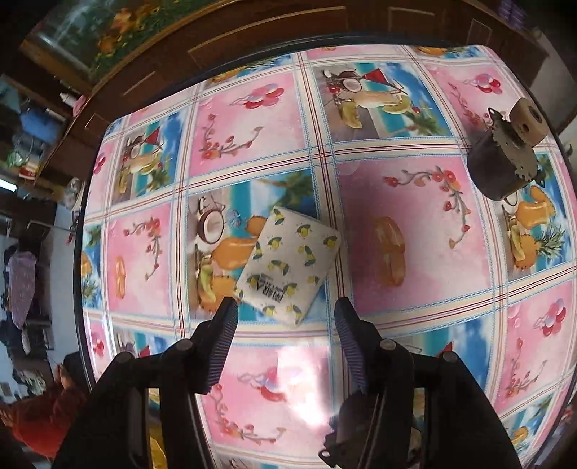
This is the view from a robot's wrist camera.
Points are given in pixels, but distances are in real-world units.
Question: distance from the point at (332, 314) to the point at (409, 186)?
Answer: roughly 11.5 centimetres

Question: What's the depth to the point at (98, 257)?
Answer: It's 22.9 centimetres away.

Question: farther from camera: the point at (284, 392) or the point at (369, 388)?
Answer: The point at (284, 392) is deeper.

Question: Roughly how much farther back than the point at (443, 220) is the point at (244, 73)?
Answer: My estimate is 7.6 centimetres.

Question: Does the point at (409, 186) sit beyond the 6 centimetres mark from the camera? (yes/no)
Answer: Yes.

Question: Need depth of the point at (332, 314) from the camera.
Answer: Approximately 15.3 centimetres.

Question: Estimate how far the point at (98, 257) lies from the point at (244, 73) in the physical scene.
Answer: Looks like 31.4 centimetres.

